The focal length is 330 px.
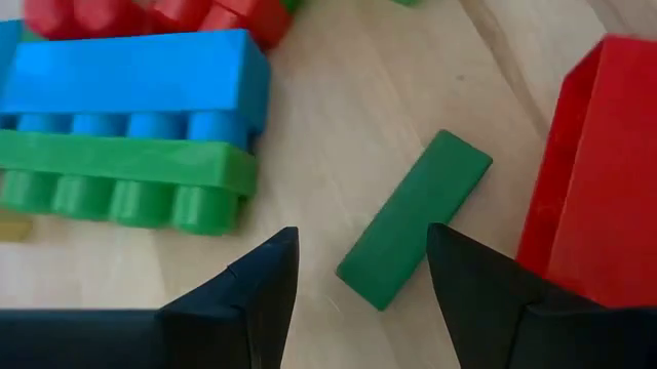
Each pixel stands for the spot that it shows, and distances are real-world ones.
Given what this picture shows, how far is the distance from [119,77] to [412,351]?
181 millimetres

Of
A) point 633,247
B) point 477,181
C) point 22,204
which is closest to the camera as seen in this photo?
point 633,247

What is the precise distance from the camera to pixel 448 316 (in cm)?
9.0

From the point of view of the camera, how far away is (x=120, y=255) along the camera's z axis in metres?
0.172

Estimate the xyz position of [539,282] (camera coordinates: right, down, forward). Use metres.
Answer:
(0.042, 0.019, 0.067)

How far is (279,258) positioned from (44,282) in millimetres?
175

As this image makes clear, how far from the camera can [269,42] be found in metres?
0.172

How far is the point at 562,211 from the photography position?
0.361 ft

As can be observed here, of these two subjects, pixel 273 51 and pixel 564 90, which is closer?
pixel 564 90

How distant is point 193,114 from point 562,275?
0.498 feet

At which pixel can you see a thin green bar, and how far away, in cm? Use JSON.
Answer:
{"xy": [417, 217], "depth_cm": 13.2}

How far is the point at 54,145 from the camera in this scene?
0.512 ft

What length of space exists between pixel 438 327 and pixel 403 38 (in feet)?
0.448

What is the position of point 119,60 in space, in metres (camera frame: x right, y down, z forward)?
(-0.102, -0.062, 0.159)

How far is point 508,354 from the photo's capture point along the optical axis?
6.3 cm

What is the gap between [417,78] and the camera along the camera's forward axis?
161 mm

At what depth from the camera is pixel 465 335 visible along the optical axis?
3.17 inches

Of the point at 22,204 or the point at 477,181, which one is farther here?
the point at 22,204
